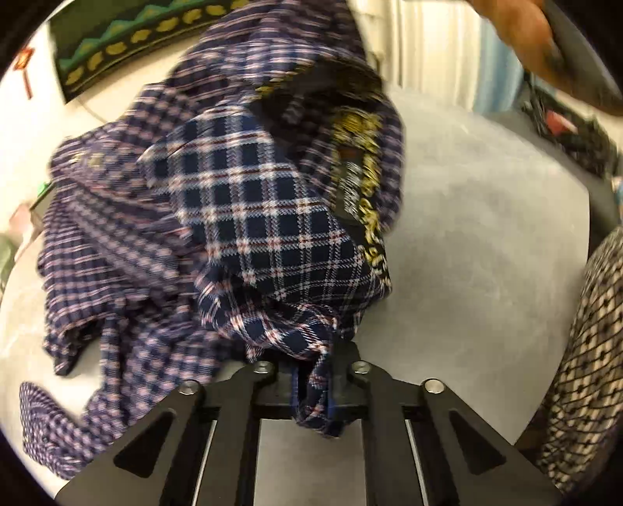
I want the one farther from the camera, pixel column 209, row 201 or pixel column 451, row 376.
pixel column 451, row 376
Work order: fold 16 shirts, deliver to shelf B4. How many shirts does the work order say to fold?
16 shirts
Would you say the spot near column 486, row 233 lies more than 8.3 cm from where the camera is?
yes
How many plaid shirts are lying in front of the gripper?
One shirt
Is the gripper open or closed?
The gripper is mostly closed, with fabric pinched between its jaws.
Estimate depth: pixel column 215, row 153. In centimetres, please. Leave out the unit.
7.6
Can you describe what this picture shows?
A black gripper is holding a crumpled navy plaid shirt over a pale, light-grey surface, with part of a person's hand at the top right.
